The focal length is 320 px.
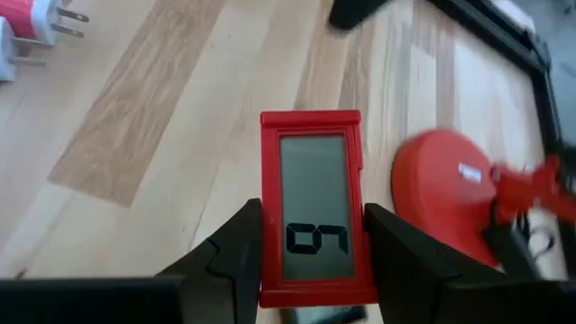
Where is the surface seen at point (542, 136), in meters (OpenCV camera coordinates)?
(0.389, -0.039, 0.480)

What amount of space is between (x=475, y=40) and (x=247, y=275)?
552 mm

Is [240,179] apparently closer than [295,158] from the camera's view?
No

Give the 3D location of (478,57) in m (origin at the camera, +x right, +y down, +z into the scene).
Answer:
(0.284, -0.156, 0.469)

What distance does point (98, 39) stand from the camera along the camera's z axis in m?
0.214

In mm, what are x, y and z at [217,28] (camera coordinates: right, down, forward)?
(-59, -112, 264)

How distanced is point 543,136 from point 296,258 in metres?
0.553

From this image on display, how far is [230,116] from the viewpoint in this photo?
0.243m

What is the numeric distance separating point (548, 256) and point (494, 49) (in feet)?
1.041

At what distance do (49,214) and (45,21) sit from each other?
0.109 metres

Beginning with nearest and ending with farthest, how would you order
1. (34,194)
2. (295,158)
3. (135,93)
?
1. (295,158)
2. (34,194)
3. (135,93)

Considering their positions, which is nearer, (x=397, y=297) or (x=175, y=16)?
(x=397, y=297)

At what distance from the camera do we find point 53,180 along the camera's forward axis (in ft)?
0.578

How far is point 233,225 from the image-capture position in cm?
8.4

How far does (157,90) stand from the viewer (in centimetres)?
22.2

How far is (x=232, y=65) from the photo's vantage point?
0.259 meters

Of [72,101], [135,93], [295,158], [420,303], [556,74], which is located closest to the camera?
[420,303]

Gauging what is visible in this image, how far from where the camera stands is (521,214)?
0.302 meters

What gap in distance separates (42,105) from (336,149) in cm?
18.5

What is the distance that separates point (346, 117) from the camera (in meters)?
0.104

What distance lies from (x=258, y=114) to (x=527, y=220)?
283 mm

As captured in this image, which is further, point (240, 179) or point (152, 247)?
point (240, 179)

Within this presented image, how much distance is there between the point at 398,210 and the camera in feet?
0.941
